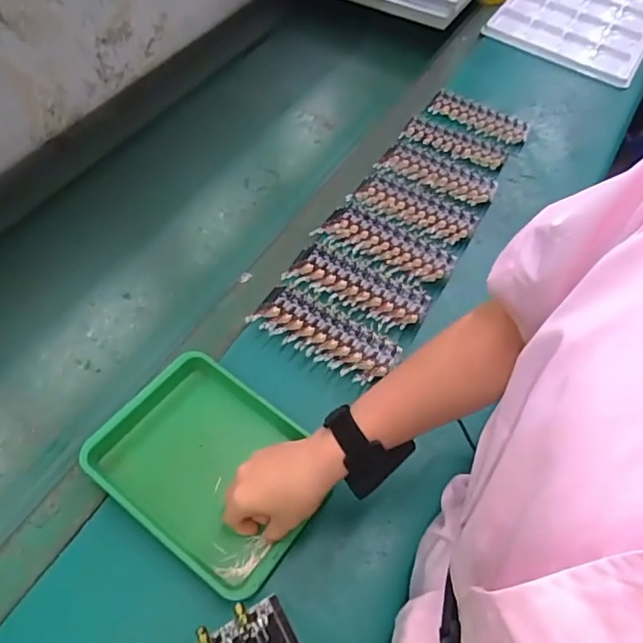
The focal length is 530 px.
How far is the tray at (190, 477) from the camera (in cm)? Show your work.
Endpoints: (130, 400), (292, 544)
Real size: about 21.8 cm
Size in pixels = sqrt((292 - 130)^2 + (544 - 400)^2) = 217 px
Distance = focal length * real size / size in pixels = 530 * 21.8 / 217 = 53.2 cm
